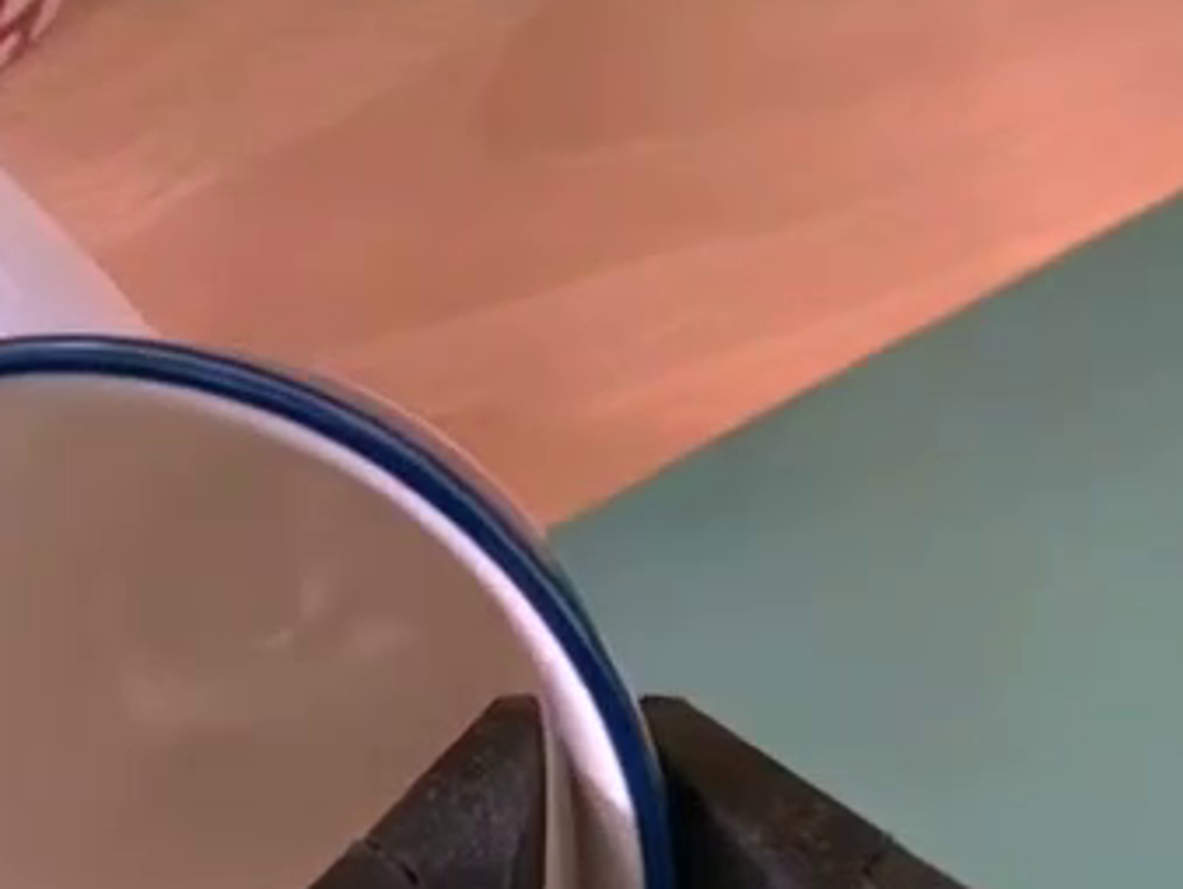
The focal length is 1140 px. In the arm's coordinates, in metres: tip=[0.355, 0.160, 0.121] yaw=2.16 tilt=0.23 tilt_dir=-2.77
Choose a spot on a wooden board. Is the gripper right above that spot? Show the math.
Wooden board: pixel (558, 166)
Where the gripper would land: (591, 744)
Offset right in the image ≈ 0.004 m
Offset up in the image ≈ 0.067 m
Image right, in the arm's axes = (cos(yaw), sin(yaw)) = (cos(2.16), sin(2.16)) = (-0.556, 0.831)
Image up, in the arm's axes = (-sin(yaw), cos(yaw)) = (-0.831, -0.556)
Move = offset right × image right + offset up × image up = 0.004 × (-0.556, 0.831) + 0.067 × (-0.831, -0.556) = (-0.058, -0.034) m
New position = tip + move = (0.355, 0.160) + (-0.058, -0.034) = (0.297, 0.126) m
Distance to move = √((-0.058)² + (-0.034)²) = 0.067 m
Lined up (within 0.02 m)? 0.067 ≥ 0.02, so no
